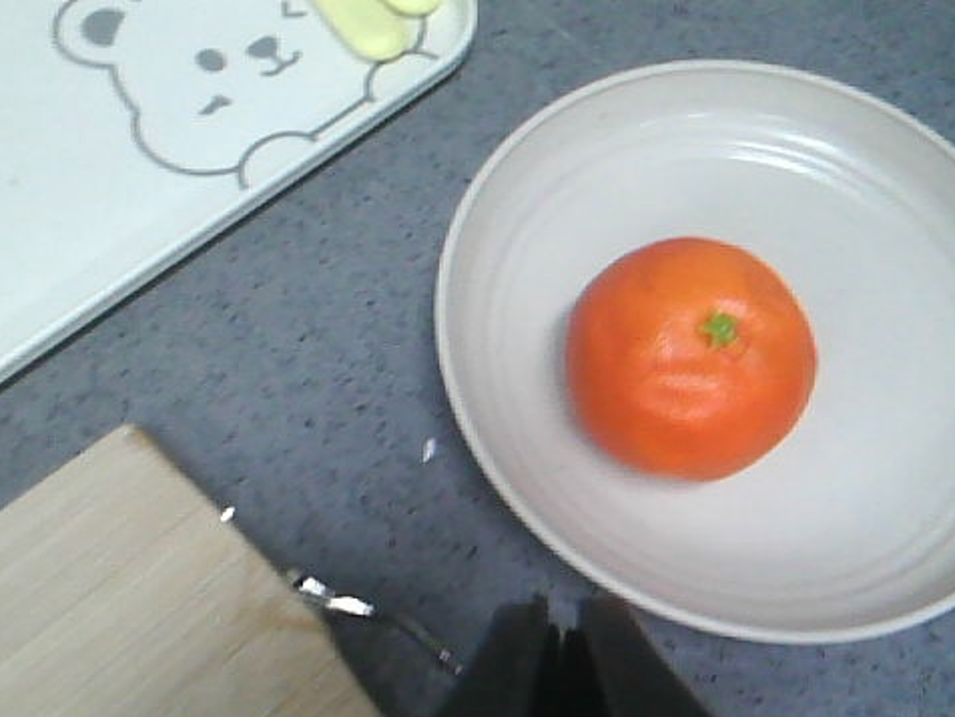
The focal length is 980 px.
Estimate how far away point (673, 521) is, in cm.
30.3
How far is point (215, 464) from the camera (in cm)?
29.1
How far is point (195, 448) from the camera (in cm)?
29.2
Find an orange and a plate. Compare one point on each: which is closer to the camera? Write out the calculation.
Orange: at (691, 360), depth ≈ 25.9 cm
Plate: at (923, 466), depth ≈ 31.7 cm
Compare the depths: 25.9 < 31.7
Answer: orange
